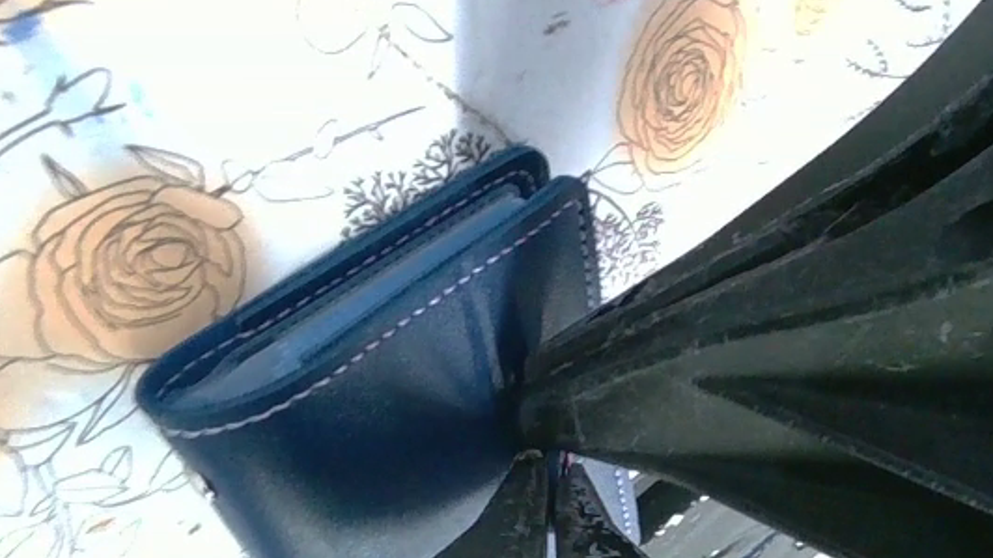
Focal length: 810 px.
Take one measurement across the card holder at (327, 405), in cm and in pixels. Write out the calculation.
True size ≈ 7.2 cm
Opposite edges: (219, 509), (594, 270)
Size in pixels = √((594 − 219)² + (509 − 270)²) = 445 px
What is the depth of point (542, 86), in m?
0.133
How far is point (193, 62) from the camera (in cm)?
9.5
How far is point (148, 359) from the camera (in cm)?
10.9
